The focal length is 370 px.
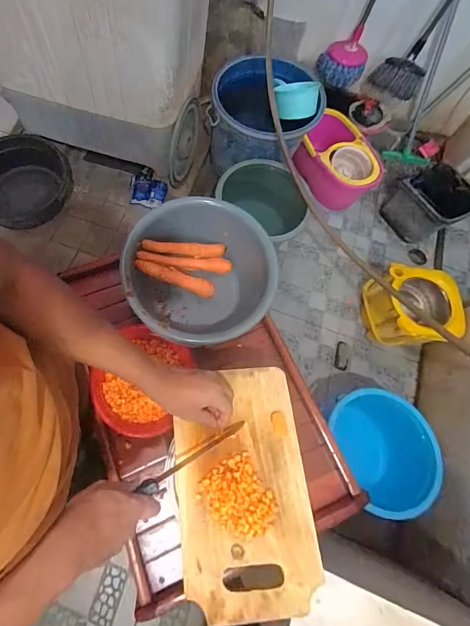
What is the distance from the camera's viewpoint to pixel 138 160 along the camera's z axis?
1348 millimetres

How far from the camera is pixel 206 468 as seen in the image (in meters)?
0.570

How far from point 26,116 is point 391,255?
1.614m

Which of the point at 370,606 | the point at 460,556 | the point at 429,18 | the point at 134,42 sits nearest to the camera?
the point at 370,606

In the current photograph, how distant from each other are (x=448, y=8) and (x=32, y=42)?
58.71 inches

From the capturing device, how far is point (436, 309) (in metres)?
1.387

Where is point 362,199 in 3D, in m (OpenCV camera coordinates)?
(0.567, -0.541, 1.700)

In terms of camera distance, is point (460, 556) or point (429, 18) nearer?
point (460, 556)

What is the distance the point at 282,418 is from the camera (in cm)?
61.5

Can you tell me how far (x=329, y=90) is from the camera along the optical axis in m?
1.582

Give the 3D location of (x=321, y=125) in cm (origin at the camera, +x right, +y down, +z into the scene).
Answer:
(38.4, -86.7, 159.7)

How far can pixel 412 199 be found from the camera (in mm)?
1543

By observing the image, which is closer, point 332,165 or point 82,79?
point 82,79

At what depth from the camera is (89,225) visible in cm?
145.2

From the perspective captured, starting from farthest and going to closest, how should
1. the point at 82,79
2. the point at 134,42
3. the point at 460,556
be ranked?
1. the point at 460,556
2. the point at 82,79
3. the point at 134,42

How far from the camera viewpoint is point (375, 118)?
1670mm

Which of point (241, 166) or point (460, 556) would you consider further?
point (241, 166)

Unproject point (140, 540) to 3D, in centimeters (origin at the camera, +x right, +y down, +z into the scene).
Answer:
(-17.8, 38.4, 71.6)

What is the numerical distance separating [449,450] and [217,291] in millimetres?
877

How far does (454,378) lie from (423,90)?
1.203 meters

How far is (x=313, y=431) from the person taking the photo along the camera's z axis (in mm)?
825

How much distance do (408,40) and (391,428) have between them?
142.8cm

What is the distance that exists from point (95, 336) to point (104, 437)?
14.79 inches
